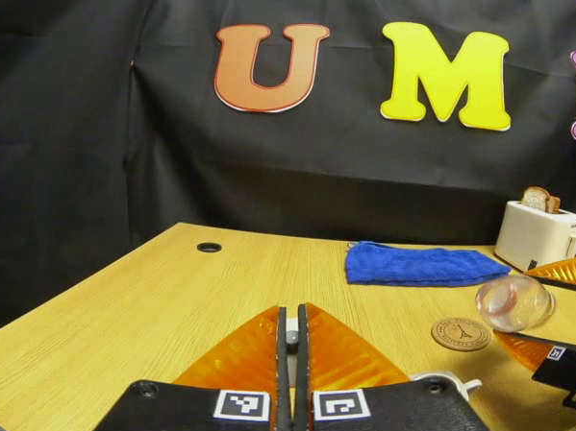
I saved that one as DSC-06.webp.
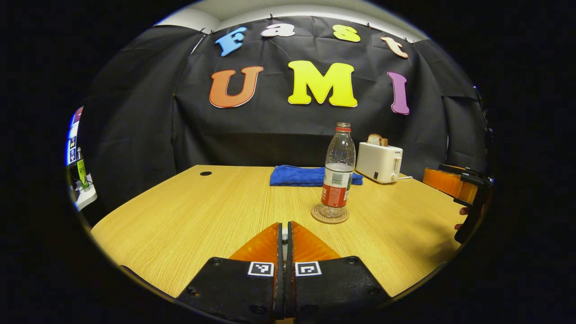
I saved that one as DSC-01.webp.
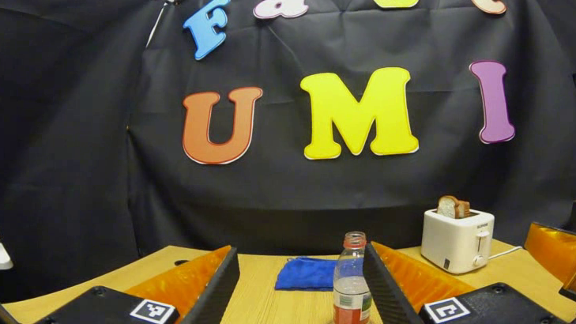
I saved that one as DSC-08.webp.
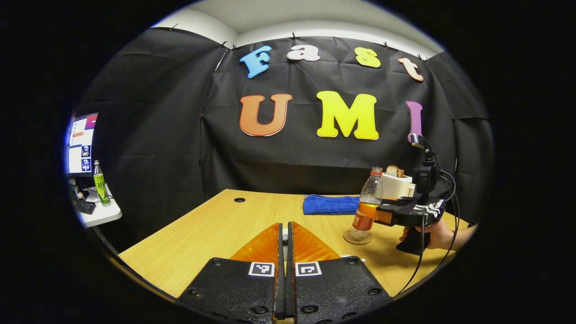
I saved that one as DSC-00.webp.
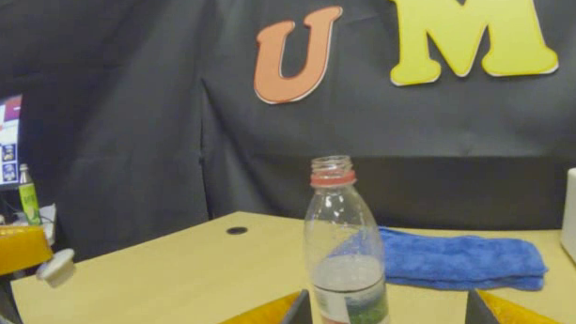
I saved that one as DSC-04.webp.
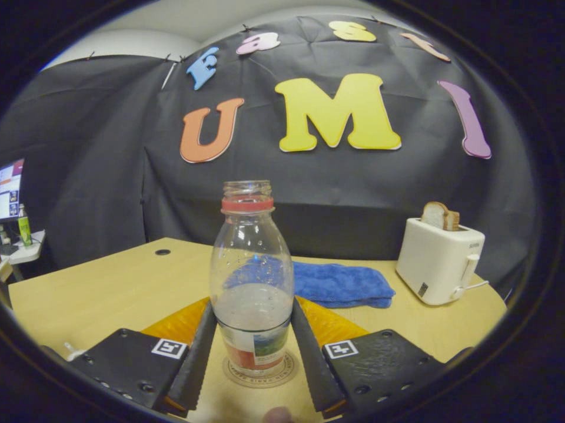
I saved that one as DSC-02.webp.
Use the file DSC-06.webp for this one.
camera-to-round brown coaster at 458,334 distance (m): 0.348
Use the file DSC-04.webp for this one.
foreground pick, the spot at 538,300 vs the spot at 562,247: spot at 538,300
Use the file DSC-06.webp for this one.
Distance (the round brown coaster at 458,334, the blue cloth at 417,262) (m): 0.220
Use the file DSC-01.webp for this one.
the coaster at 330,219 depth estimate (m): 0.272
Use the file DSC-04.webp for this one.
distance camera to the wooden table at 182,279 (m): 0.479
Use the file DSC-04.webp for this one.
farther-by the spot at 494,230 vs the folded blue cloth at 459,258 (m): 0.111
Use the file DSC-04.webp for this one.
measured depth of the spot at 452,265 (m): 0.376
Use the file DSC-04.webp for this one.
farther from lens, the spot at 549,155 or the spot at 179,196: spot at 179,196
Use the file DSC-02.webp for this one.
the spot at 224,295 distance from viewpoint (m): 0.100
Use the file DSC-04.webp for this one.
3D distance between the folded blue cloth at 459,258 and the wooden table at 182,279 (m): 0.471
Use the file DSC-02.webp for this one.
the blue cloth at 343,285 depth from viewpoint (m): 0.362
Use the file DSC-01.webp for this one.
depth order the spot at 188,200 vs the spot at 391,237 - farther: spot at 188,200
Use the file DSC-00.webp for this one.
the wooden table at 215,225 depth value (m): 0.369
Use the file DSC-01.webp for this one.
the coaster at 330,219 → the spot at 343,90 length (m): 0.636
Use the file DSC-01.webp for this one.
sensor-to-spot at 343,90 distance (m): 0.561
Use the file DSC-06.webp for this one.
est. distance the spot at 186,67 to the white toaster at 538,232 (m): 0.963
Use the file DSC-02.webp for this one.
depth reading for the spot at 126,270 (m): 0.362
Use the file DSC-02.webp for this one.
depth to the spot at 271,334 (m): 0.103
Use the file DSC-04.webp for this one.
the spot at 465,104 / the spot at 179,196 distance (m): 1.034
